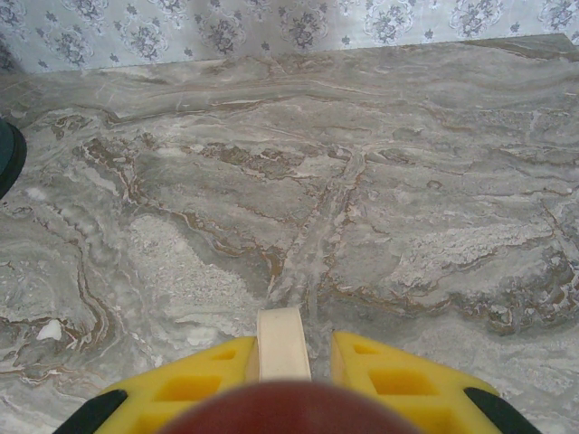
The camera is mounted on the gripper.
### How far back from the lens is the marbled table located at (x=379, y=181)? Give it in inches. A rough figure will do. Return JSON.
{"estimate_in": 14}

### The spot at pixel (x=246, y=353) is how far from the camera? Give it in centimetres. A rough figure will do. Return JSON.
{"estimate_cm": 8}

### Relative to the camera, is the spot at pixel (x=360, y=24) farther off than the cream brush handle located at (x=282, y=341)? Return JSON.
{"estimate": true}

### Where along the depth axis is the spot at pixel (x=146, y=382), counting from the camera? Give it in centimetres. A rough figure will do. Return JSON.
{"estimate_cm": 7}

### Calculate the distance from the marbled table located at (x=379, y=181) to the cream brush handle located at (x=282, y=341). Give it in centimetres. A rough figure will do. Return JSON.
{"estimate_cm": 29}

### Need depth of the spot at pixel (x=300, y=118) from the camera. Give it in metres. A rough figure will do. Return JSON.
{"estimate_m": 0.43}

